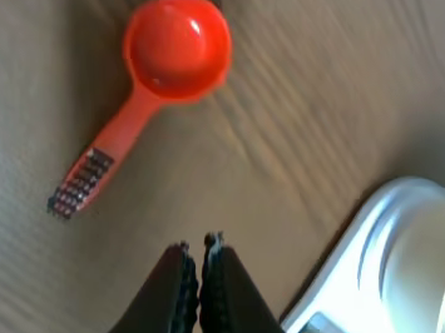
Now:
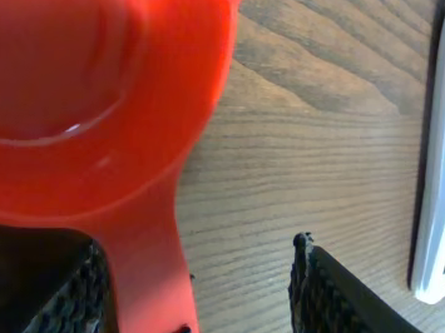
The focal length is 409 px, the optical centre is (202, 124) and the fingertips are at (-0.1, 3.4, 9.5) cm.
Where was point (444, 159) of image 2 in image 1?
[327, 271]
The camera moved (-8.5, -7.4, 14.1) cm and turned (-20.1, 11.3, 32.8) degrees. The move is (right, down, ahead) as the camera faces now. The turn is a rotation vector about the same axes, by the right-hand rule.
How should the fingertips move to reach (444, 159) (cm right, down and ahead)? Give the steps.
In image 1: (327, 271)
Lens distortion: small
Corrected for the turn = (327, 271) rotated by (20.1, -11.3, -32.8) degrees = (259, 64)
Shift in x = 259 - 444 = -185 px
Pixels from centre = 259 - 202 = 57 px
Depth = (focal length * move right - pixels from centre * move ahead) / shift = (409 * (-8.5) - 57 * 14.1) / (-185) = (-3476.5 - 803.7) / (-185) = -4280.2 / (-185) = 23.1 cm
Right of the camera = (x - centre x) * depth / focal length = (444 - 202) * 23.1 / 409 = 13.7 cm
Down from the camera = (y - centre y) * depth / focal length = (159 - 124) * 23.1 / 409 = 2.0 cm
Offset = (right, down, depth) - fingertips = (13.7, 2.0, 23.1) - (-0.1, 3.4, 9.5) = (13.8, -1.4, 13.6) cm
Would closing now pinch that exact spot? no
